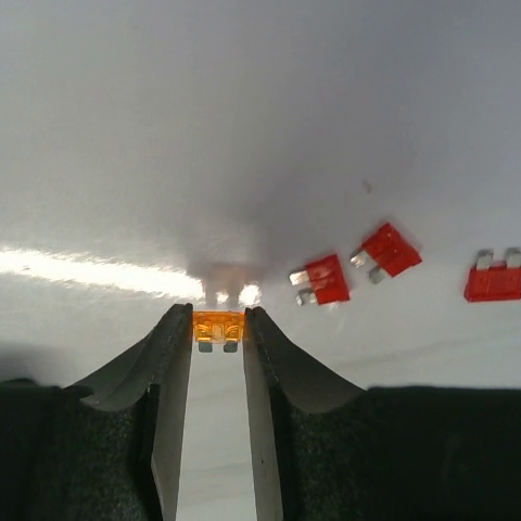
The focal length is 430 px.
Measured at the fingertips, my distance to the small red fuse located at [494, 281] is 104 millimeters.
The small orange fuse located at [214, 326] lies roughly 4 millimeters from the fingertips.
